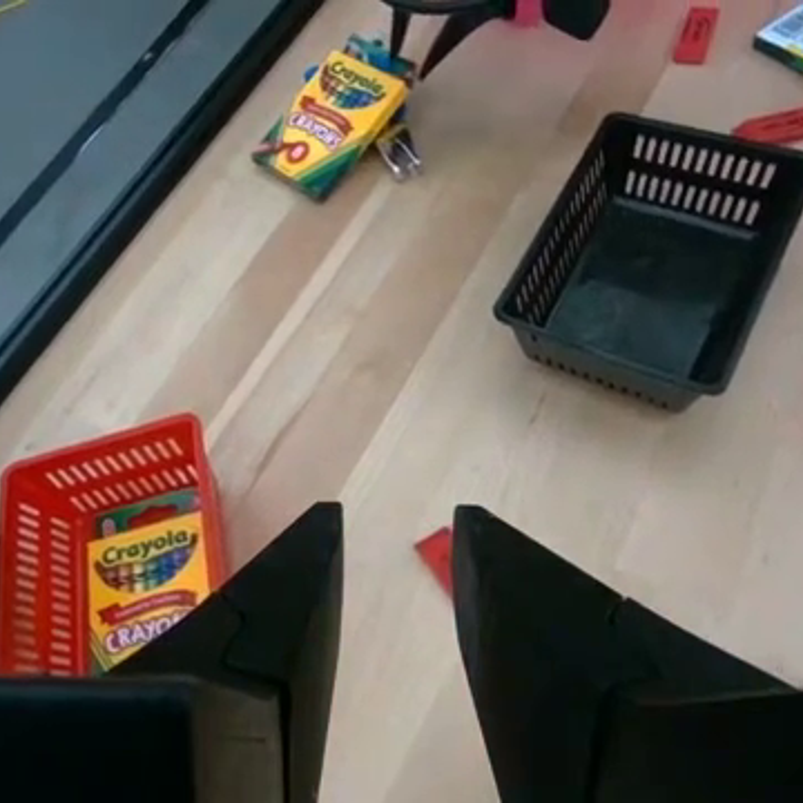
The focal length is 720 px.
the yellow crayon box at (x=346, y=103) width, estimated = 99 mm
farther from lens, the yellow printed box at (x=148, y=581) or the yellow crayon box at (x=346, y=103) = the yellow crayon box
